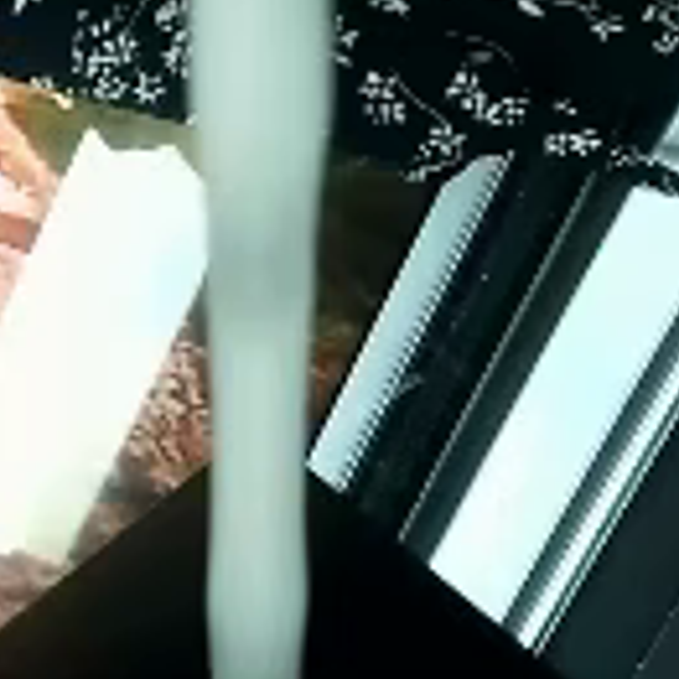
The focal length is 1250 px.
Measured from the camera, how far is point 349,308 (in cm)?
30.4

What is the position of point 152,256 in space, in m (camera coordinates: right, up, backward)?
(-0.044, 0.020, -0.291)

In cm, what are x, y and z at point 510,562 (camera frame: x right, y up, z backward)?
(1.7, -2.3, -13.0)

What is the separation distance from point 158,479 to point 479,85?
12.6 centimetres

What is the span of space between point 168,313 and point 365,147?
0.208ft

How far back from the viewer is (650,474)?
0.33 meters

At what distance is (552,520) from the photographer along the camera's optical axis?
0.33 meters

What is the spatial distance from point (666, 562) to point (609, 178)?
0.10 m

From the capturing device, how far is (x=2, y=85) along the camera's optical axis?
0.27 metres

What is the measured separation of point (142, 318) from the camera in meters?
0.30

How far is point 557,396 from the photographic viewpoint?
0.32 metres

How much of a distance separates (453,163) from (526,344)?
0.06 m

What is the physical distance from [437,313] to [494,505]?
55 mm

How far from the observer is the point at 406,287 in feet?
0.99

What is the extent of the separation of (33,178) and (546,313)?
0.13 meters

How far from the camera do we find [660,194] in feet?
0.93

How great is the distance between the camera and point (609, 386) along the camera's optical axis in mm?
318

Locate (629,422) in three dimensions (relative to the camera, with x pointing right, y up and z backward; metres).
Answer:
(0.073, -0.021, -0.321)
